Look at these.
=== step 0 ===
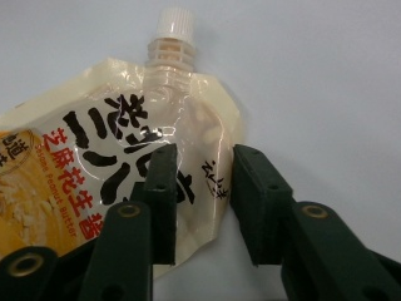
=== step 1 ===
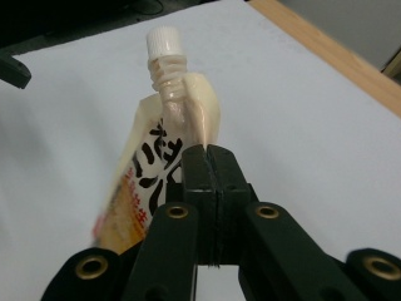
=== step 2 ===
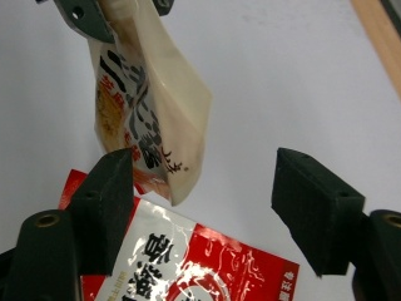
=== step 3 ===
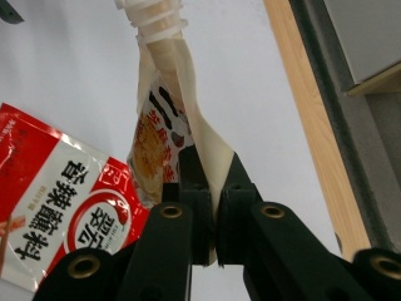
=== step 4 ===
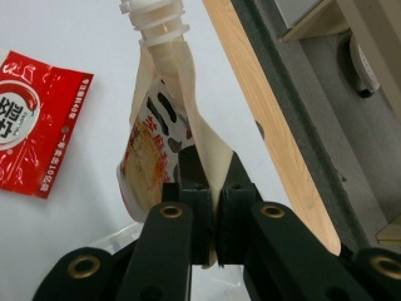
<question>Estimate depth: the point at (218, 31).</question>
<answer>49.6 cm</answer>
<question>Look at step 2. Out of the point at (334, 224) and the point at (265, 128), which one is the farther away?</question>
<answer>The point at (265, 128)</answer>
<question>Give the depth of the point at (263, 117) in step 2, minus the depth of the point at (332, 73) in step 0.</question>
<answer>19.2 cm</answer>
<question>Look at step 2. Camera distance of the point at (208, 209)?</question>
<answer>27.0 cm</answer>
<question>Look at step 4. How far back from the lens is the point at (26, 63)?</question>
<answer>30.8 cm</answer>
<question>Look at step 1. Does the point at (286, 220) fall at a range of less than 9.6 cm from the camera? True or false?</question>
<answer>True</answer>
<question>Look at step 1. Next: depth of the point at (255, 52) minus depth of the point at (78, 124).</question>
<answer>10.3 cm</answer>
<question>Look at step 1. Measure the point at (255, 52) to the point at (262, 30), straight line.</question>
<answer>5.4 cm</answer>
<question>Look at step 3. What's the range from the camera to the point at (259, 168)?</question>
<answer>40.2 cm</answer>
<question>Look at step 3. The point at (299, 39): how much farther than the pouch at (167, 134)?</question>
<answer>41.3 cm</answer>
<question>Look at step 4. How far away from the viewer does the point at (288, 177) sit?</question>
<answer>47.5 cm</answer>
